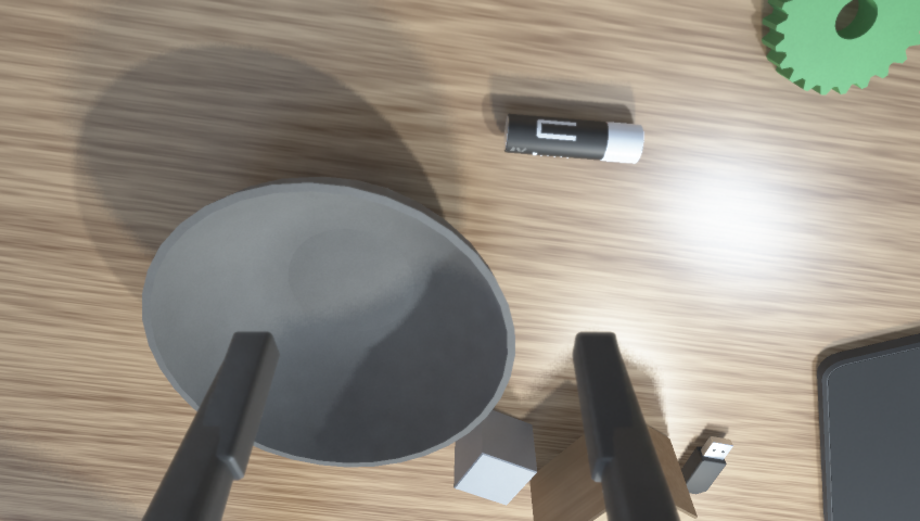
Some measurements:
(1) I need to know whether the gear at pixel <843, 51> is less than 4.8 in from the hand's fingertips. True or false?
Solution: False.
(2) From the fingertips, how far forward (along the gripper axis) is the plug at pixel <705, 464>? In inches, please.
Solution: 3.1
(3) How far ahead of your fingertips is the bowl at pixel <335, 317>, counting only the way the gripper faces? In inches, please.
Solution: 4.0
(4) Would lining up on the bowl at pixel <335, 317> mean heading right? True or false?
Solution: False.
